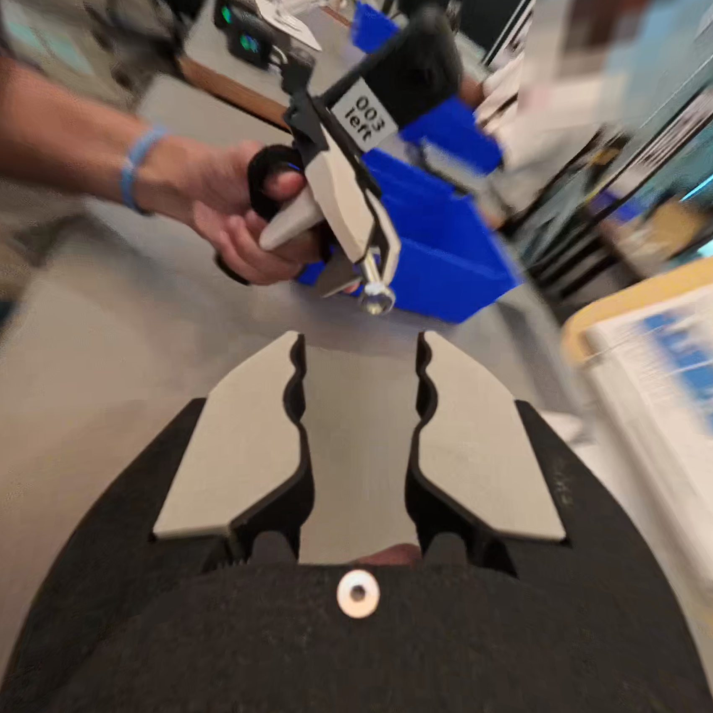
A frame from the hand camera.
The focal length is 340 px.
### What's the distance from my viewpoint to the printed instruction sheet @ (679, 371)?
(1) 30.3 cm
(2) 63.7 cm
(1) 30.3 cm

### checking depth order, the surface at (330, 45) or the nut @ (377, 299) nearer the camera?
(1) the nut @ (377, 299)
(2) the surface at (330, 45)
(1) the nut @ (377, 299)

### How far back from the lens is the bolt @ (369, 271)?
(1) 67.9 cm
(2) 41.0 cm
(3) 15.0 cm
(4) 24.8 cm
(3) 15.0 cm

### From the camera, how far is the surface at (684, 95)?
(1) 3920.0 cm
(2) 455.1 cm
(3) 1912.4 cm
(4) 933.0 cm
(2) 455.1 cm

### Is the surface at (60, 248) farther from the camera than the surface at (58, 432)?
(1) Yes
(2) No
(1) Yes

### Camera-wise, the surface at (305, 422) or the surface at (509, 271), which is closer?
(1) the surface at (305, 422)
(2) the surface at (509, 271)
(1) the surface at (305, 422)

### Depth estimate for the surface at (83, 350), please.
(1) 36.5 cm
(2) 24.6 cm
(2) 24.6 cm

